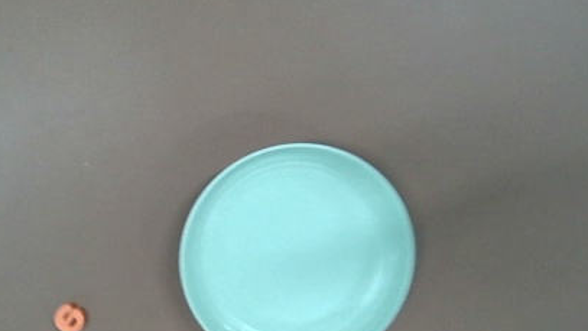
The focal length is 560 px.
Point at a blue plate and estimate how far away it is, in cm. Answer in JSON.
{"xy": [299, 247], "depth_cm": 49.2}
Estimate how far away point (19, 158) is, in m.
0.478
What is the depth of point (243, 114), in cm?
47.4
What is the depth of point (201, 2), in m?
0.456
